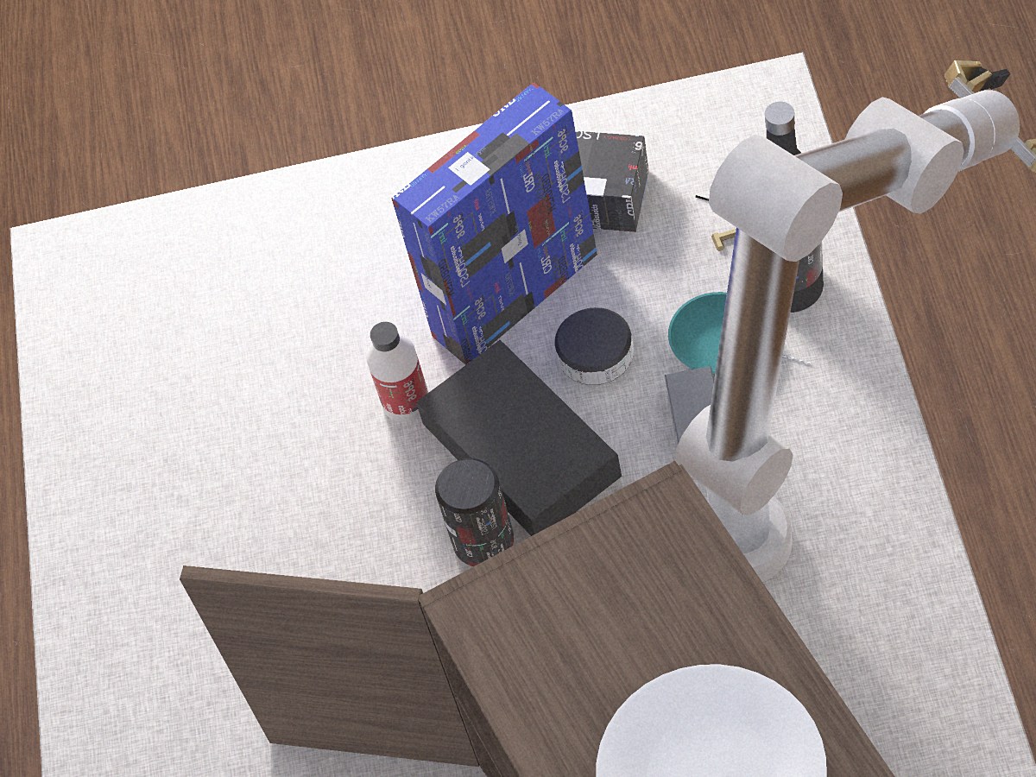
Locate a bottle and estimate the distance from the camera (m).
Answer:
(395, 372), 2.420 m

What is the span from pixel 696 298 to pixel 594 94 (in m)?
1.423

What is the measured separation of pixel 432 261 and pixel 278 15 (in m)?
1.805

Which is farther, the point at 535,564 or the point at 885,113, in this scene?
the point at 885,113

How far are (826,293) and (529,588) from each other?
2.327 feet

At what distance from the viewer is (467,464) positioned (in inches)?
91.18

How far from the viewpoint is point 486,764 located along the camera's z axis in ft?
7.385

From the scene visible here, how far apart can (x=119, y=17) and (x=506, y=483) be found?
202.5 cm

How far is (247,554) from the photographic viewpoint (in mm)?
2435

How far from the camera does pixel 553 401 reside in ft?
7.978

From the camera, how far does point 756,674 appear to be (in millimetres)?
1865

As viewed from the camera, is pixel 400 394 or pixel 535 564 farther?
pixel 400 394

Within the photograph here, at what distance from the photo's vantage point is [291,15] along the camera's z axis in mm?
4060

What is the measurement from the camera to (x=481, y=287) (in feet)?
8.045

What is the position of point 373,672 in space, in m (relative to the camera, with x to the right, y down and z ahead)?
(-0.135, 0.265, 2.110)

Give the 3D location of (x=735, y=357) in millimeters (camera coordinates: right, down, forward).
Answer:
(199, -28, 2075)

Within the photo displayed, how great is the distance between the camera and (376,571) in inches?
94.58

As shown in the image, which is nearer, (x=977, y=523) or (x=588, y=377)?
(x=588, y=377)
